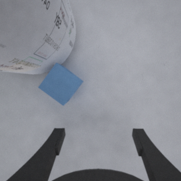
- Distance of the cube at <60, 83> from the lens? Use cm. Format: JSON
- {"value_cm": 9.9}
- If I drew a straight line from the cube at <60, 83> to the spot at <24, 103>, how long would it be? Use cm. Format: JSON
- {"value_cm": 5.0}
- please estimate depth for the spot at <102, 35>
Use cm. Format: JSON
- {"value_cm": 11.9}
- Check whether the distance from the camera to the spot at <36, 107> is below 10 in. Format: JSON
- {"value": true}
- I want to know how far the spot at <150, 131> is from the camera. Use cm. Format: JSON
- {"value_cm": 12.5}
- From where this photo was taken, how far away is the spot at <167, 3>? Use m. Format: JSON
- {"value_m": 0.115}
